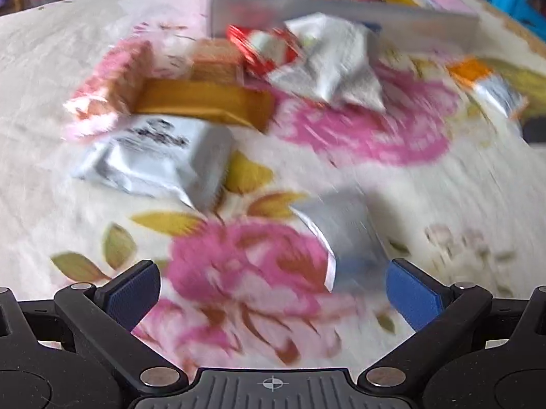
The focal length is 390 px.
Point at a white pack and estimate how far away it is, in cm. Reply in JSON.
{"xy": [156, 155], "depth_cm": 19.6}
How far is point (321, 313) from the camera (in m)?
0.157
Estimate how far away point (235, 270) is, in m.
0.170
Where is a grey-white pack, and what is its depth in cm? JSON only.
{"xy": [331, 62], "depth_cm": 23.3}
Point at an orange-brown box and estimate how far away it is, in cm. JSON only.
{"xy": [202, 103], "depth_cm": 23.7}
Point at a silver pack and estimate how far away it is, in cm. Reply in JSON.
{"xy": [344, 235], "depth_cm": 16.8}
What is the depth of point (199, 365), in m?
0.137
